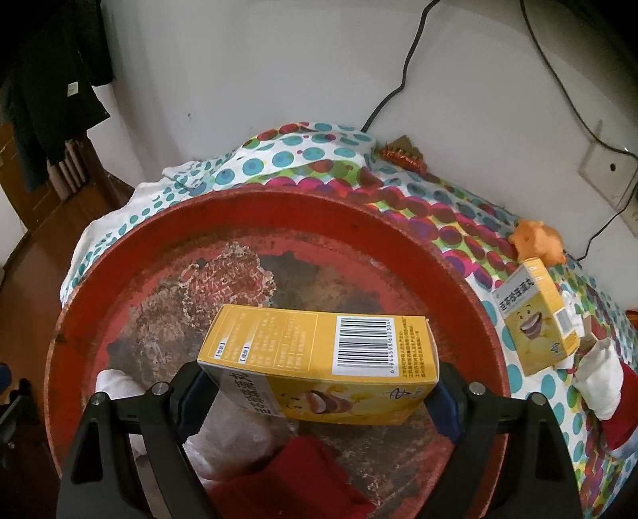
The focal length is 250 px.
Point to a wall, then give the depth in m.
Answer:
(279, 60), 0.229 m

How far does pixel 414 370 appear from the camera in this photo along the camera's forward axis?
7.2cm

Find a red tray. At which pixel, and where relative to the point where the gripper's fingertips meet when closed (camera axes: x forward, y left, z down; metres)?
(382, 234), offset (0.030, -0.042, -0.060)

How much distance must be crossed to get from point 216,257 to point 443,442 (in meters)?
0.200

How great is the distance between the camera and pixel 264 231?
0.189 m

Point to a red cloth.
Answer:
[295,479]

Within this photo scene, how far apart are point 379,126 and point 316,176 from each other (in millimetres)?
131

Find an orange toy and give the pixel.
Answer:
[536, 240]

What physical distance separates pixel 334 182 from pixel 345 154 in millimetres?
45

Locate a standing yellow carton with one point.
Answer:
(534,319)

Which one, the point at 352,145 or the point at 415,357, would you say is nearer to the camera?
the point at 415,357

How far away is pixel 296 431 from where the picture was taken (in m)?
0.112

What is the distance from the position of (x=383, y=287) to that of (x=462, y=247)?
0.322ft

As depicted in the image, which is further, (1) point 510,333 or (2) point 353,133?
(2) point 353,133

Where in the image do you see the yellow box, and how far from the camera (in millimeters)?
(319, 359), 77 millimeters

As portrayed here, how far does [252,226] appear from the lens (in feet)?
0.626

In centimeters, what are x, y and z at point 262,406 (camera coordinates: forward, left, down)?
(9.6, 2.5, 6.1)

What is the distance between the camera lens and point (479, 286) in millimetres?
167

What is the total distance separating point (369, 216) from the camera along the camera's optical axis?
15.9cm

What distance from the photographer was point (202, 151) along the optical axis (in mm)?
426

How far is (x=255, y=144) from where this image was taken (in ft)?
0.879

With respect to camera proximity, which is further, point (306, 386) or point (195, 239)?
point (195, 239)

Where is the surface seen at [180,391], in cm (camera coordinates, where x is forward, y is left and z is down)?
(6.8, 4.7, 4.2)
